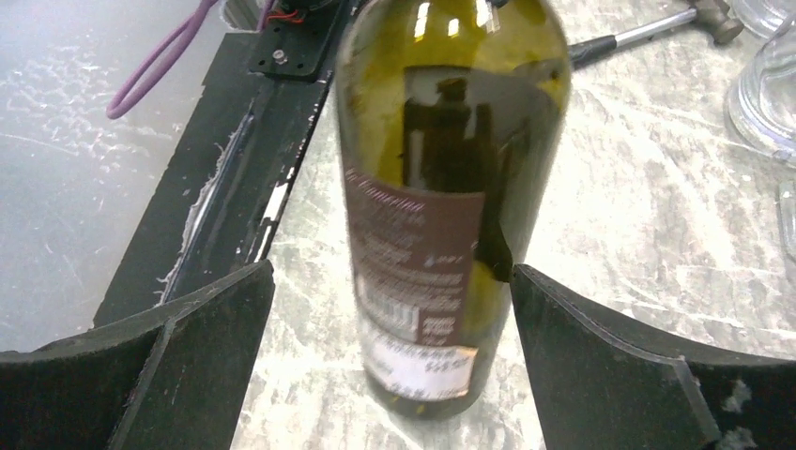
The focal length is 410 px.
If a scanner swept across the photo starting from its right edge, which would it reach first, the black rail at (234, 169) or the bottle at (441, 206)?
The bottle
Interpolating halfway from the bottle at (441, 206) toward the black rail at (234, 169), is the new point to the right or left of where you started?
Left
